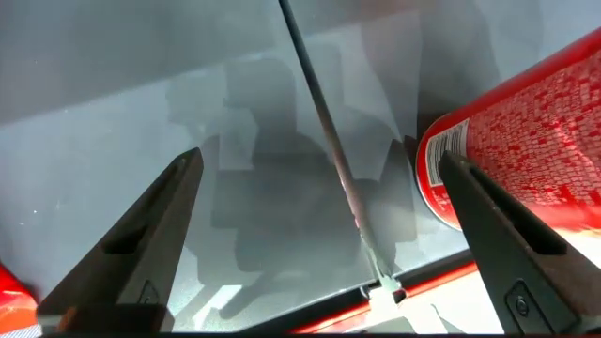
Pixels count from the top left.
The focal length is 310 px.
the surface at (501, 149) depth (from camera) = 0.10m.
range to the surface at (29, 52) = 0.16m.
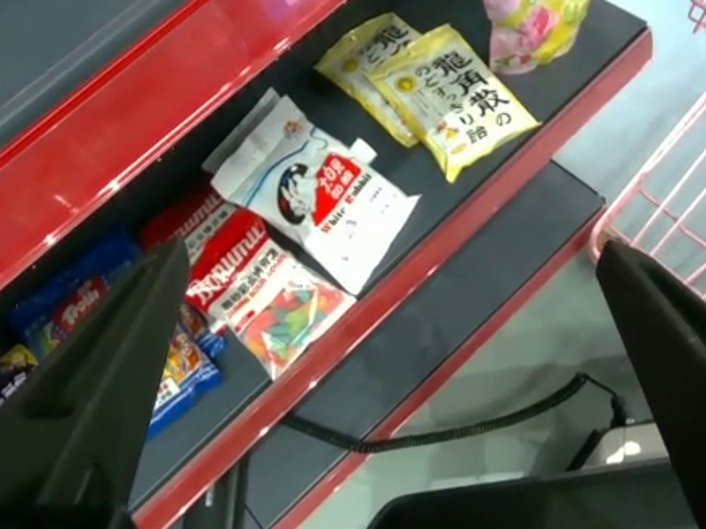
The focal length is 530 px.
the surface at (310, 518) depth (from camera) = 0.97m.
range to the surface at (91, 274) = 0.63m.
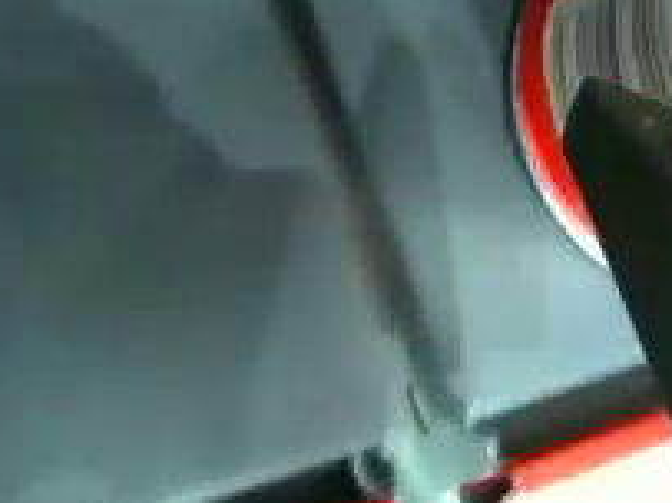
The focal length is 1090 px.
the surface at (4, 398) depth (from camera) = 0.16m.
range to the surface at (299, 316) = 0.17m.
